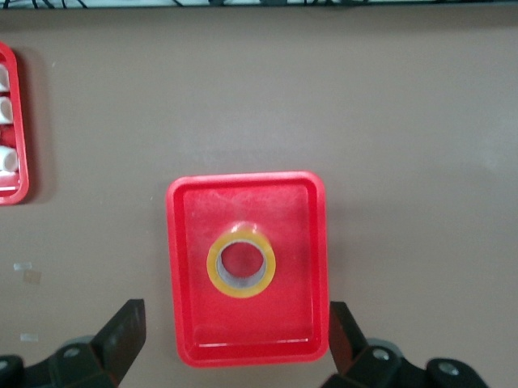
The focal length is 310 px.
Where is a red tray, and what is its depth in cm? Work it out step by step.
Location: (278, 325)
Opposite edges: (244, 174), (254, 363)
Size in pixels = √((254 - 244)² + (363 - 174)²) = 189 px
True size ≈ 32.9 cm
Depth = focal length × true size / size in pixels = 310 × 32.9 / 189 = 54.0 cm
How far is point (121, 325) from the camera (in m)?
0.125
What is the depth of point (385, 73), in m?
0.538
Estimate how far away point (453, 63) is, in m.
0.538
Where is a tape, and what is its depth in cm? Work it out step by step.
Location: (232, 286)
Opposite edges: (225, 233), (256, 294)
Size in pixels = √((256 - 225)² + (294 - 233)²) = 68 px
True size ≈ 11.3 cm
Depth = focal length × true size / size in pixels = 310 × 11.3 / 68 = 51.5 cm
